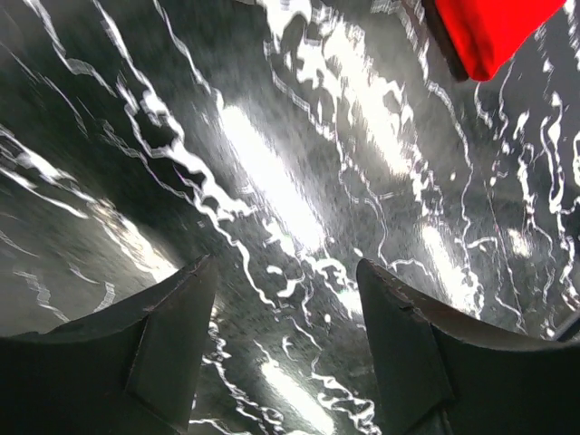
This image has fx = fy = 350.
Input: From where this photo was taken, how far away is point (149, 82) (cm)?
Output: 18.8 cm.
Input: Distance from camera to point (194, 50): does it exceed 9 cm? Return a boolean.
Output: True
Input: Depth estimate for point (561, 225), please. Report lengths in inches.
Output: 14.6 in.
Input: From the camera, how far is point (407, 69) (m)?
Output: 0.245 m.
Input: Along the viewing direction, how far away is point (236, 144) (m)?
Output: 0.216 m.
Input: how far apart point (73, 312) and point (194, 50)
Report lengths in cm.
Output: 16.8 cm.
